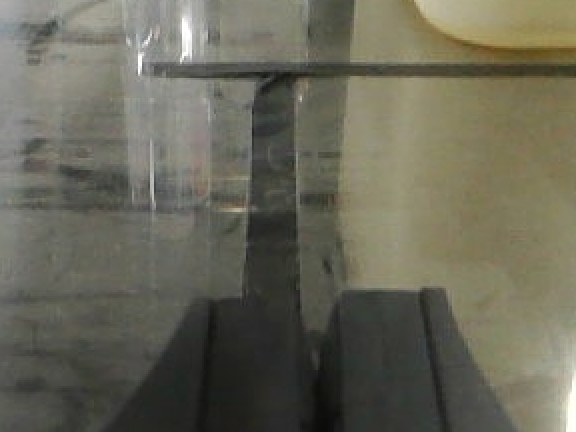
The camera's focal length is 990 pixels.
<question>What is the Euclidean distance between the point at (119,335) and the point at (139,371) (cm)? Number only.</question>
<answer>1.6</answer>
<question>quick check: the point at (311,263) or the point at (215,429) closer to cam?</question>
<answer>point at (215,429)</answer>
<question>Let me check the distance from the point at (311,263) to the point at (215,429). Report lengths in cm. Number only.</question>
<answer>19.9</answer>
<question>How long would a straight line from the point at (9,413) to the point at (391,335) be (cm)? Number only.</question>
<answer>15.3</answer>
